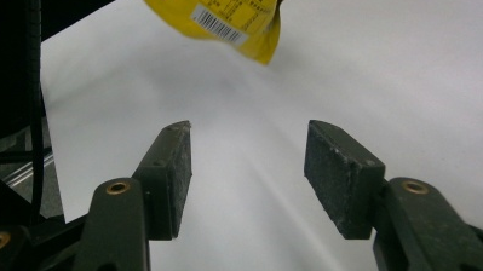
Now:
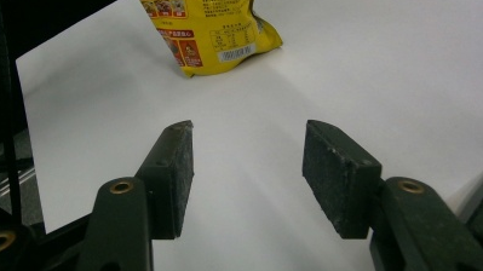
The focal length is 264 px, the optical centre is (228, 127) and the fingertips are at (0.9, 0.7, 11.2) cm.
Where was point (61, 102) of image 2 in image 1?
[79, 91]
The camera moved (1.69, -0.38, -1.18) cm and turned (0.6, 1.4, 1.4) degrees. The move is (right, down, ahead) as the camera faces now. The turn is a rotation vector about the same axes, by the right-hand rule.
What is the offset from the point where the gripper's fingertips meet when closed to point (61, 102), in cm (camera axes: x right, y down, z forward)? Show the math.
In image 1: (79, 91)
Lens distortion: small
Corrected for the turn = (79, 91) rotated by (-0.6, -1.4, -1.4) degrees = (70, 97)
Disparity in x = 70 - 61 = 9 px, too small to triangulate
Estimated depth ≈ 29.3 cm
Right of the camera ≈ -18.7 cm
Down from the camera ≈ -2.9 cm
Offset = (right, down, depth) - fingertips = (-18.7, -2.9, 29.3) - (0.9, 0.7, 11.2) = (-19.6, -3.6, 18.1) cm
Would the fingertips close on that exact spot? no
